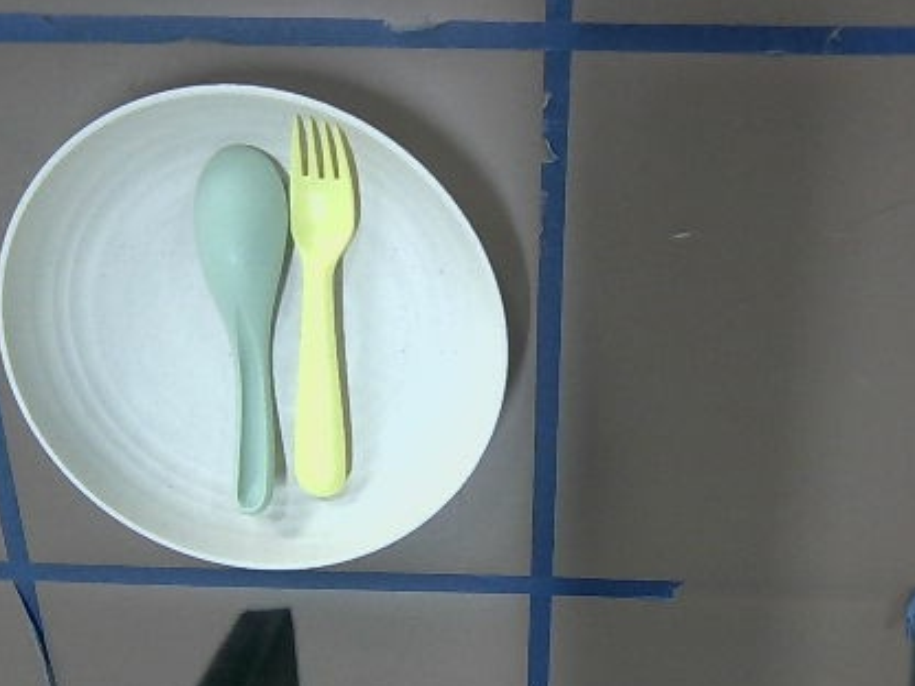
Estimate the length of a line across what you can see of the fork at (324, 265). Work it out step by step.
Real size ≈ 15.4 cm
Opposite edges: (324, 119), (324, 498)
Size in the image = 498 - 119 = 379 px
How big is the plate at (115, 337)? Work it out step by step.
Real size ≈ 19.8 cm
Opposite edges: (65, 142), (437, 514)
Size in the image = √((437 - 65)² + (514 - 142)²) = 526 px
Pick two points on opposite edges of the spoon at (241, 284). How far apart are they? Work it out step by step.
Real size ≈ 14.7 cm
Opposite edges: (241, 146), (241, 509)
Size in the image = 509 - 146 = 363 px
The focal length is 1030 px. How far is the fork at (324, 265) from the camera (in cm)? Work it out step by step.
Depth = focal length × real size / size in the image = 1030 × 15.4 / 379 = 41.9 cm
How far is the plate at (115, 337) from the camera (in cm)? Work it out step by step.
Depth = focal length × real size / size in the image = 1030 × 19.8 / 526 = 38.8 cm
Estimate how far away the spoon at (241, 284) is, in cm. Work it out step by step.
Depth = focal length × real size / size in the image = 1030 × 14.7 / 363 = 41.7 cm
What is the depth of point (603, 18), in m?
0.370
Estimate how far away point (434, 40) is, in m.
0.375
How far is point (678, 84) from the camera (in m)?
0.378
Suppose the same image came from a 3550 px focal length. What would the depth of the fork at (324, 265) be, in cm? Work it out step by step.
Depth = focal length × real size / size in the image = 3550 × 15.4 / 379 = 144.2 cm
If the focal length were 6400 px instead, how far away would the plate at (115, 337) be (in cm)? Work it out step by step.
Depth = focal length × real size / size in the image = 6400 × 19.8 / 526 = 240.9 cm
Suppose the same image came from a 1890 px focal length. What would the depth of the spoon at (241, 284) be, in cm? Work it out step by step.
Depth = focal length × real size / size in the image = 1890 × 14.7 / 363 = 76.5 cm
